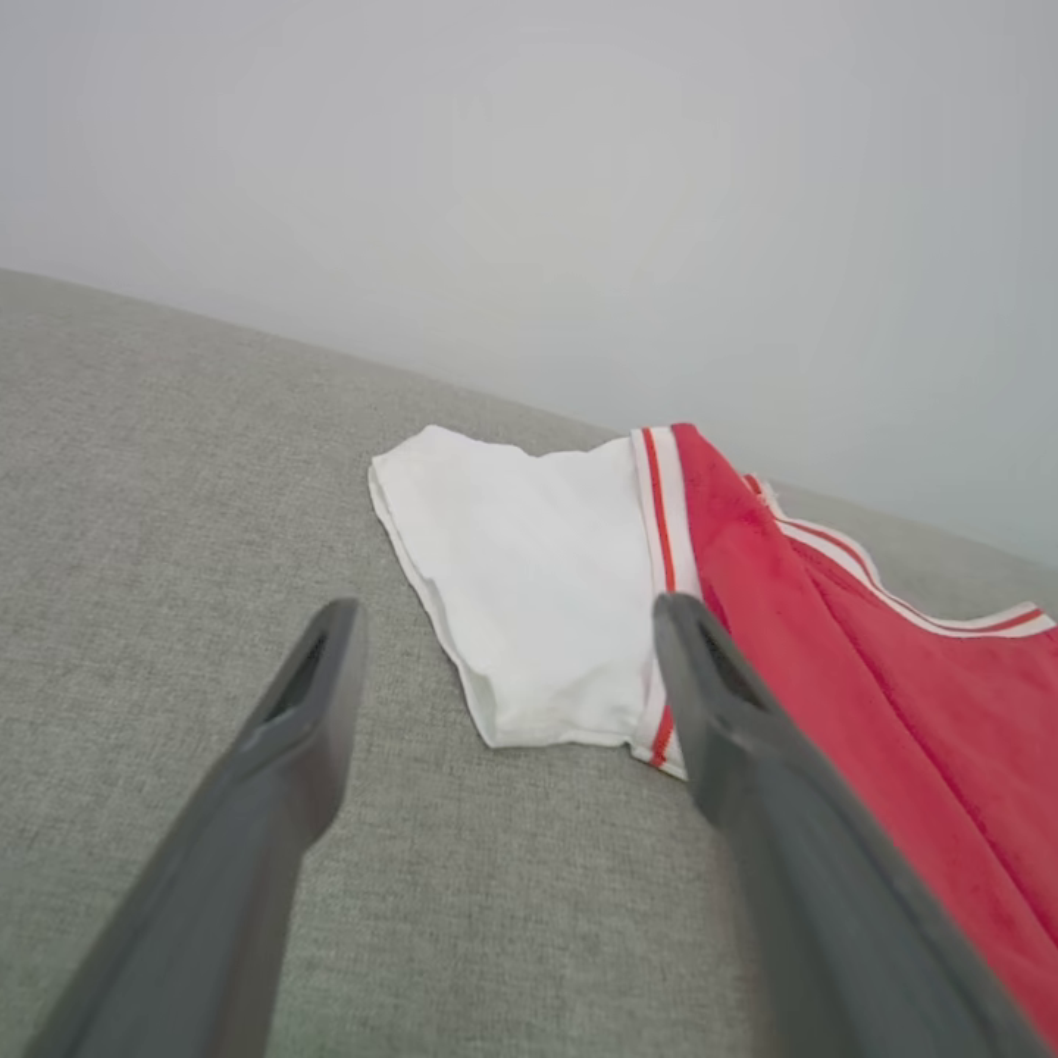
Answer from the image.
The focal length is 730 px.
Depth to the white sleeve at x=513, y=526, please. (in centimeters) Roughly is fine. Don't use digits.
Twenty-six centimetres
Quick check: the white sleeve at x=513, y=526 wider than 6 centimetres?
Yes
